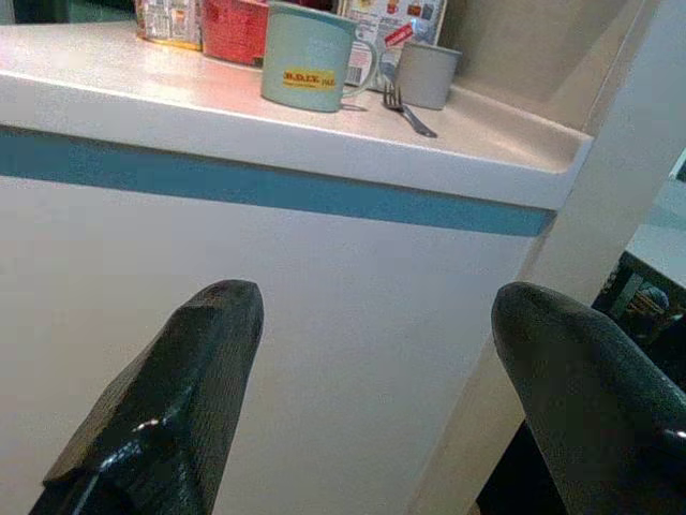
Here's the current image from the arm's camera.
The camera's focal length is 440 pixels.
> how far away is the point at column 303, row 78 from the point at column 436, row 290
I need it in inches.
Roughly 9.5 in.
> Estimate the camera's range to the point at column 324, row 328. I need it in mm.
Roughly 453 mm.
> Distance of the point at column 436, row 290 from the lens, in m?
Roughly 0.451 m.
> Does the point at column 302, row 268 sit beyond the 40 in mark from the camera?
No.
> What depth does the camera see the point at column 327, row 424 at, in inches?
Roughly 20.9 in.
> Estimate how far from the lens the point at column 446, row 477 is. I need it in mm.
Roughly 626 mm.
